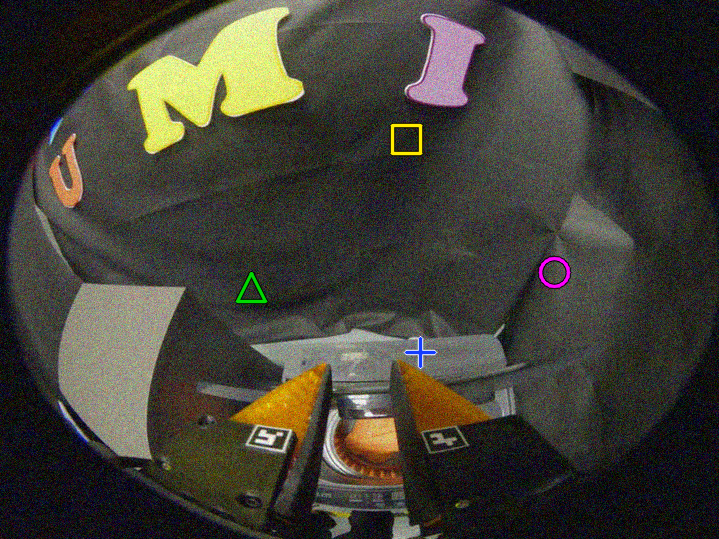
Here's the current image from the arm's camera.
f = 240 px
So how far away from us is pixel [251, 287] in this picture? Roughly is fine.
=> About 81 cm
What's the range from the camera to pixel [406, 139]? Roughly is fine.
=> About 42 cm
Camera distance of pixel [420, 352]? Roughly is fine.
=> About 32 cm
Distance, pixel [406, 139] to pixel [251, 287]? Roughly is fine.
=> About 73 cm
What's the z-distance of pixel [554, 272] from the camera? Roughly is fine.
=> About 45 cm
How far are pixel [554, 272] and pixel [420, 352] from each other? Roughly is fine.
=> About 43 cm
